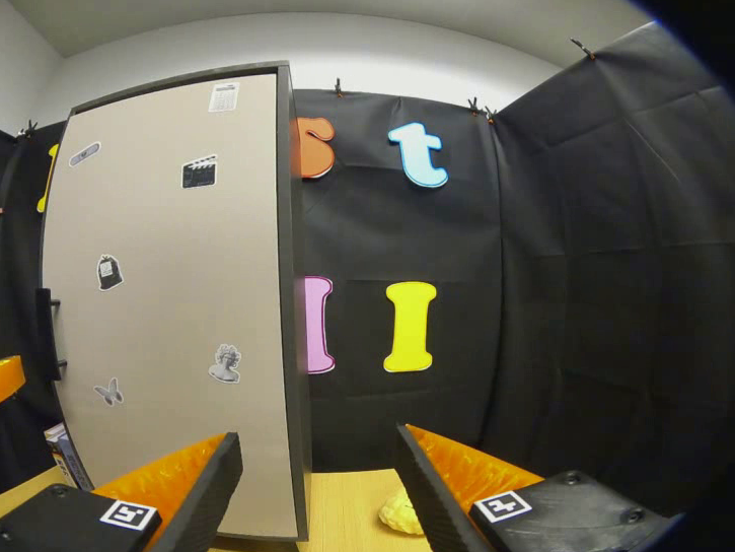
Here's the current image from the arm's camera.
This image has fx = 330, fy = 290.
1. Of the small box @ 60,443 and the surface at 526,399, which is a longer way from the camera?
the surface at 526,399
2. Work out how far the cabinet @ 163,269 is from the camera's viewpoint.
31.3 cm
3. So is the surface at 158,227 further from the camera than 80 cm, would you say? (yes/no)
no
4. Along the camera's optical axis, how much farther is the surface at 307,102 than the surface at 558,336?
19.0 cm
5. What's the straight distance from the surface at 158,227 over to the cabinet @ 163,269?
5.6 cm
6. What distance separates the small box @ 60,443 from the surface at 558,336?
107.0 cm
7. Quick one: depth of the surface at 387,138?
87.8 cm
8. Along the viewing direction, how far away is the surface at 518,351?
79.0 cm
